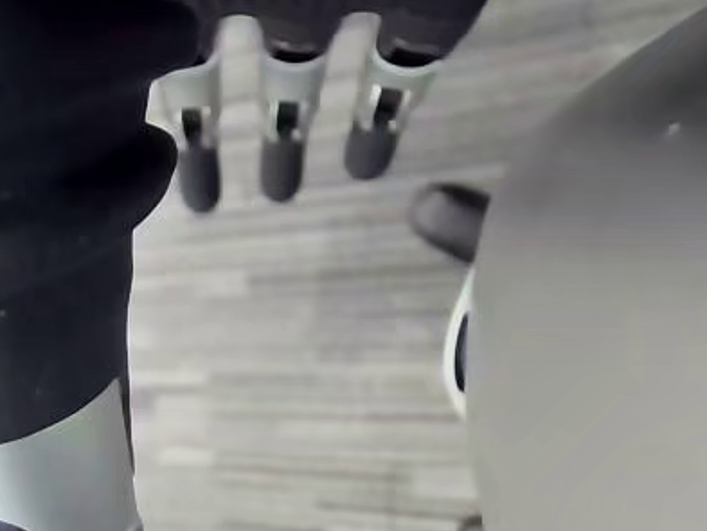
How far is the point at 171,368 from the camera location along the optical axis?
2.418 feet

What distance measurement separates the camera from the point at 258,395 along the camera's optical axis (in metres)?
0.716

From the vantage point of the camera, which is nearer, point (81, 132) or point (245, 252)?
point (81, 132)

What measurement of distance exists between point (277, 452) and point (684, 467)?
2.165 ft

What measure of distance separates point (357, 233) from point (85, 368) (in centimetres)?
62.8

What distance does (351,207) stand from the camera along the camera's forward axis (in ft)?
2.247

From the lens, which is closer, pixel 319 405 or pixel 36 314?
pixel 36 314

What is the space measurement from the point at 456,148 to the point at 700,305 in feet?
1.849

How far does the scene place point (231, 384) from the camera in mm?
723

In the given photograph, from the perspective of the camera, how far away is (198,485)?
2.411ft

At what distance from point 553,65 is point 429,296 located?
0.288m

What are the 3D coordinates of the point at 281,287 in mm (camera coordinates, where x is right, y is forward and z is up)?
(-95, 706, -28)

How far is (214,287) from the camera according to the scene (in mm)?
722

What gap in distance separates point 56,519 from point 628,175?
0.142m

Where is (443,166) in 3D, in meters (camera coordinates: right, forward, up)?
(0.103, 0.661, 0.117)

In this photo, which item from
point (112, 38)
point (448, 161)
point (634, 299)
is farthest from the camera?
point (448, 161)

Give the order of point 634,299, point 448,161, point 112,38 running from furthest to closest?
1. point 448,161
2. point 634,299
3. point 112,38

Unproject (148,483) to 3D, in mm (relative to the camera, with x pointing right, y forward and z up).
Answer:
(-293, 749, -313)

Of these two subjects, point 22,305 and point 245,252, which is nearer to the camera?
point 22,305

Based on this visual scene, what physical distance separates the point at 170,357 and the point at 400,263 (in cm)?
34.4

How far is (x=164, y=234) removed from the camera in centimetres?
73.0

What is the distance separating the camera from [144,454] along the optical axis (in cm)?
74.7

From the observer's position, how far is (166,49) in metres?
0.055
